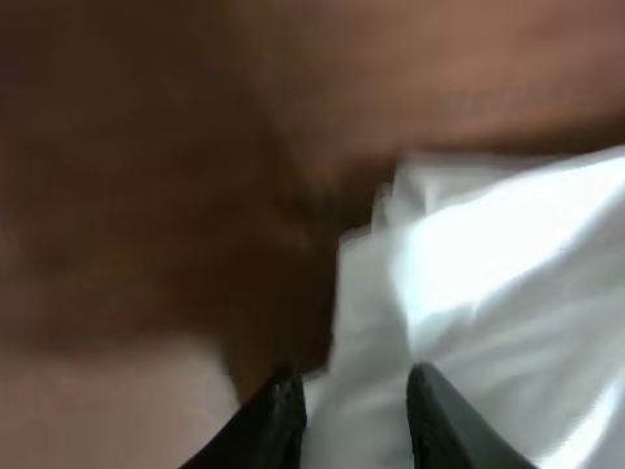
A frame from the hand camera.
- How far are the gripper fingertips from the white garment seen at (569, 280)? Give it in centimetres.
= 6.8
